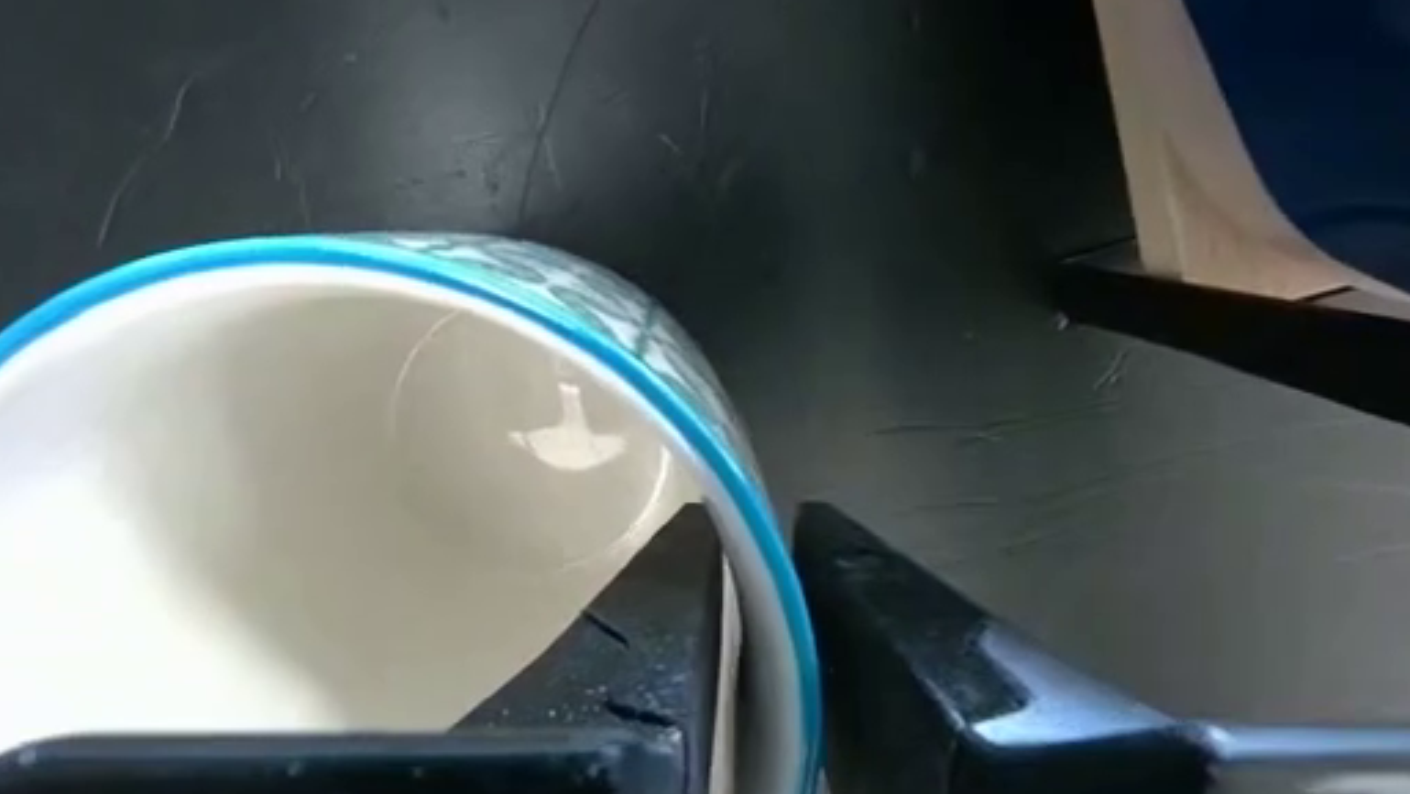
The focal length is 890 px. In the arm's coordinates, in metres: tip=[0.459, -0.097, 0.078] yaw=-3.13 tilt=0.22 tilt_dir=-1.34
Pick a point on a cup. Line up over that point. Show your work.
Cup: at (366, 515)
Spot straight below the gripper: (781, 556)
Offset right in the picture ≈ -0.066 m
Offset up in the picture ≈ -0.005 m (measured parallel to the ground, though from here the point appears above the landing spot)
Picture right, in the arm's axes = (cos(yaw), sin(yaw)) = (cos(-3.13), sin(-3.13)) = (-1.000, -0.012)
Picture up, in the arm's axes = (-sin(yaw), cos(yaw)) = (0.012, -1.000)
Move = offset right × picture right + offset up × picture up = -0.066 × (-1.000, -0.012) + (-0.005) × (0.012, -1.000) = (0.066, 0.006) m
Goal = tip + move = (0.459, -0.097) + (0.066, 0.006) = (0.525, -0.091) m
Length of the move = √(0.066² + 0.006²) = 0.066 m
Already lined up (within 0.02 m)? 0.066 ≥ 0.02, so no
